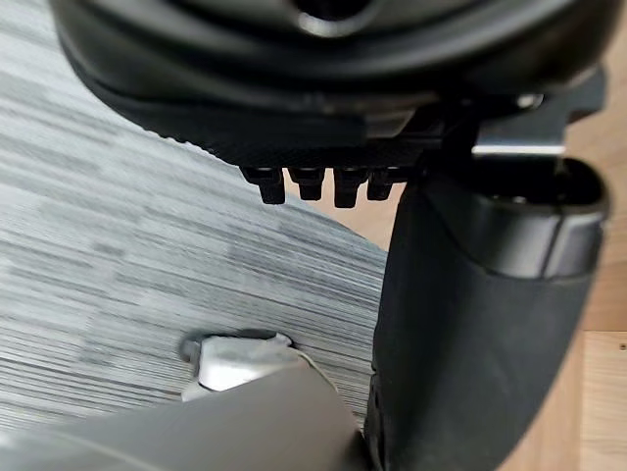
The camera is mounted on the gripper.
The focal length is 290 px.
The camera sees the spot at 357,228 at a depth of 58.8 cm.
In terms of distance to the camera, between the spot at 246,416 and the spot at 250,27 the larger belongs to the spot at 246,416.
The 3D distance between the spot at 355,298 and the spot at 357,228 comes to 14.6 cm.
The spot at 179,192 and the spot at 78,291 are 22.9 cm apart.
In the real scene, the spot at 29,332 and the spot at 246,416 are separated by 56.7 cm, point to point.
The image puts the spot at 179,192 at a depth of 54.0 cm.
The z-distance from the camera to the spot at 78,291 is 47.7 cm.
